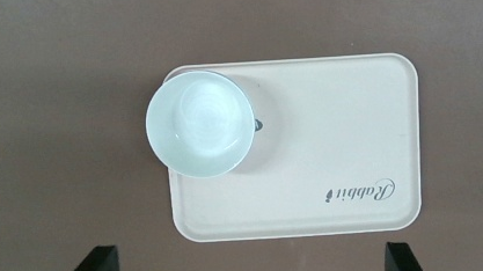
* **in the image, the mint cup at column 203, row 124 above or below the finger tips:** above
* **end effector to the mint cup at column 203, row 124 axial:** 365 millimeters
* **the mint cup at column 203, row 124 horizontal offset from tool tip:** left: 84 millimeters
